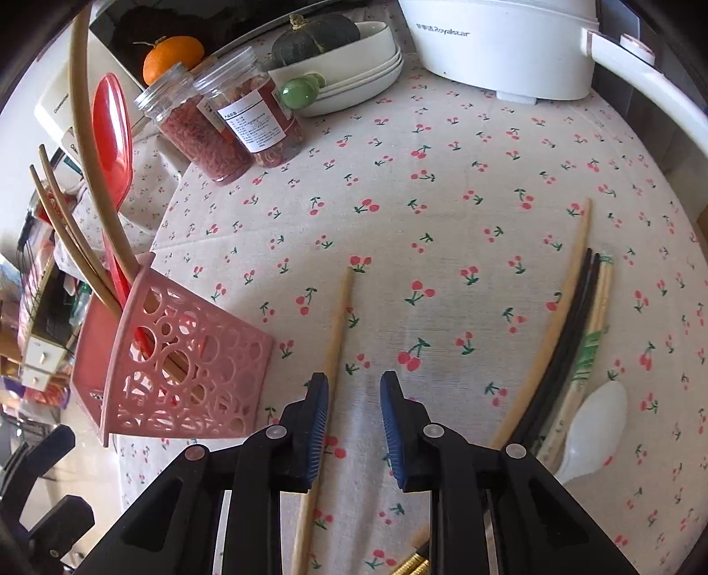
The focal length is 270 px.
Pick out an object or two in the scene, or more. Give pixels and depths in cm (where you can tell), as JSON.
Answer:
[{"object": "white cooker", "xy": [504, 48]}, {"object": "white spoon", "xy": [592, 424]}, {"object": "red spoon", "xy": [111, 132]}, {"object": "squash", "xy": [316, 43]}, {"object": "pink openwork basket", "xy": [199, 375], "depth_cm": 11.1}]

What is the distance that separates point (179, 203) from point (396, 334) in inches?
12.31

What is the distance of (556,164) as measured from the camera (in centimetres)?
14.3

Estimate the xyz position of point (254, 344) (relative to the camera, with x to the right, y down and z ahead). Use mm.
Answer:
(-59, 19, 149)

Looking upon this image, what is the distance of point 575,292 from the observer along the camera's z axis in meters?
0.116

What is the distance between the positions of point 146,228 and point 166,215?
254 millimetres

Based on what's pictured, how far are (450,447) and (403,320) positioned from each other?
8.2cm

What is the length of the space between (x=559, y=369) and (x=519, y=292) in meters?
0.048

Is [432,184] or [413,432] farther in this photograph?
[432,184]

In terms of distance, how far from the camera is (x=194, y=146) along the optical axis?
19.0cm

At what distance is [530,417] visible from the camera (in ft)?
0.340

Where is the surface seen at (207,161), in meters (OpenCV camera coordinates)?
(-0.148, -0.149, 0.213)

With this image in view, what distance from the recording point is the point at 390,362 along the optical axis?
0.140m

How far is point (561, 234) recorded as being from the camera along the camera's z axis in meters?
0.130

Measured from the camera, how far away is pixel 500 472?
63mm

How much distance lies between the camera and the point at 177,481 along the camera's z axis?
0.052 m

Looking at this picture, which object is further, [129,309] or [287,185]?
[287,185]

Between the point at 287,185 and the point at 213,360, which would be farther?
the point at 287,185
